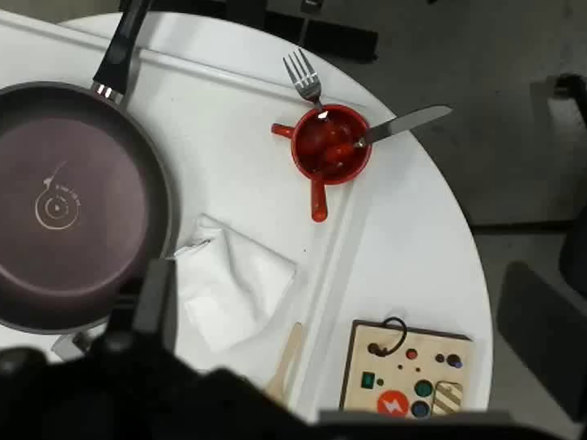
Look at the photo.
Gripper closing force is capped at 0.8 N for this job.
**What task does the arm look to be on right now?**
It looks like a tabletop manipulation job with kitchen items, but the exact step isn't clear from this frame.

**I want the one farther from the camera, the point located at <214, 140> or the spot at pixel <132, 354>.**
point located at <214, 140>

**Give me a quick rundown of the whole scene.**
A white table with a rounded edge holds a dark frying pan, a crumpled white cloth, and a small red pot with a fork and a knife in it. Near the bottom there is a wooden utensil handle and a wooden board with buttons and other small parts on it. Dark, blurry gripper parts show along the bottom edge, and a grey floor is visible past the table.

**How far away does the white cloth located at <231, 285> sit from the point where this was shot? I need it in m. Digits only.**
0.716

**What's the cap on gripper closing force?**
It's capped at 0.8 N.

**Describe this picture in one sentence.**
A top-down view of a white table with a dark frying pan, a white cloth, a red pot holding cutlery, and a wooden board with buttons.

